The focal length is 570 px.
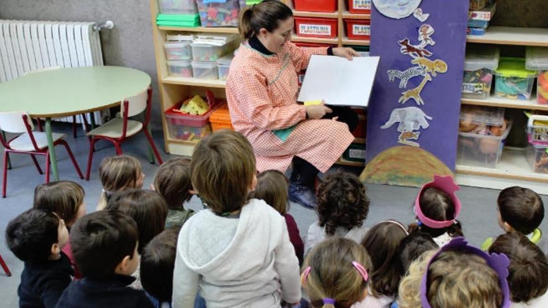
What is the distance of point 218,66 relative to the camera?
3648mm

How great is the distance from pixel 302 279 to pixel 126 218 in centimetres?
52

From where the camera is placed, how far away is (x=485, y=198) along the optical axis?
125 inches

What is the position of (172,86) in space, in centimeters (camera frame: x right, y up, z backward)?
(-69, 45, -386)

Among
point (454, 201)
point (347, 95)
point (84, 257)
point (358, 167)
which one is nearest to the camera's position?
point (84, 257)

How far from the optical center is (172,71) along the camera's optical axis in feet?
12.5

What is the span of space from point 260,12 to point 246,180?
58.0 inches

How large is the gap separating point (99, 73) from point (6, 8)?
114 cm

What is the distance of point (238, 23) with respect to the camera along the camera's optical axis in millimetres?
2926

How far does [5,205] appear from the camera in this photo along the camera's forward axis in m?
3.37

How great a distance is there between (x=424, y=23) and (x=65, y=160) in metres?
2.52

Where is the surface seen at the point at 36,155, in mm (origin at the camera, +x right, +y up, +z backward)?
(-1659, -13, -3998)

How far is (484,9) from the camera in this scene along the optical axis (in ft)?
9.87

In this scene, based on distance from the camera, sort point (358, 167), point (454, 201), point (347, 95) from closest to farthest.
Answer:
point (454, 201)
point (347, 95)
point (358, 167)

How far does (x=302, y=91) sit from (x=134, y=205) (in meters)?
1.37

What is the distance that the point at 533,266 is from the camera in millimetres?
1576

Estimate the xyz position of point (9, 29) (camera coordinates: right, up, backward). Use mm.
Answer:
(-1928, 906, -4164)

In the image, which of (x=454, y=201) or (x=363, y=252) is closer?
(x=363, y=252)

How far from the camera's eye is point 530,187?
320 cm

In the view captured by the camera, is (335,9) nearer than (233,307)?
No

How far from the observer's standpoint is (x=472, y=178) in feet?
10.8

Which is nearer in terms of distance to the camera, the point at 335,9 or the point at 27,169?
the point at 335,9

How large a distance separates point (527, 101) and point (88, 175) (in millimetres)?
2630
